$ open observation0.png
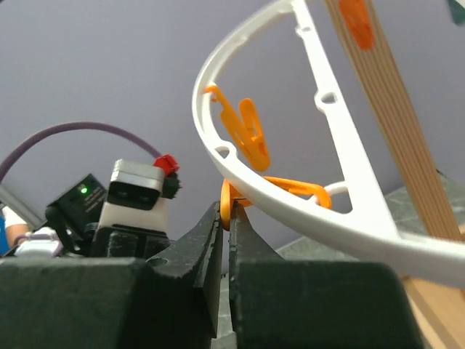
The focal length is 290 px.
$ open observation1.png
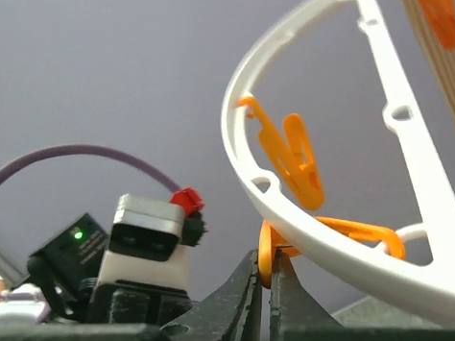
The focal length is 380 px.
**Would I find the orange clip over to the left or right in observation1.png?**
right

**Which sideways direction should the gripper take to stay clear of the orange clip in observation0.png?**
left

